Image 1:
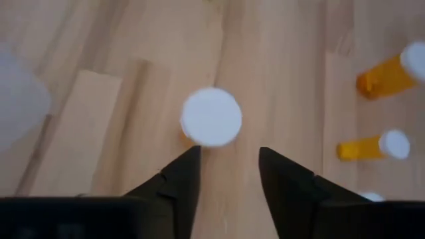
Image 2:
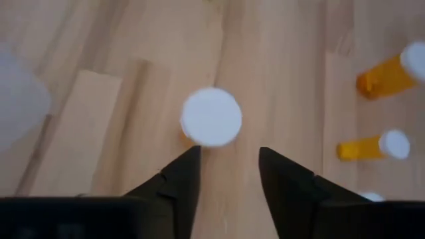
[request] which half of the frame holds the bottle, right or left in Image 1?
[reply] right
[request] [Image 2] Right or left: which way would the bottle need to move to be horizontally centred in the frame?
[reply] left
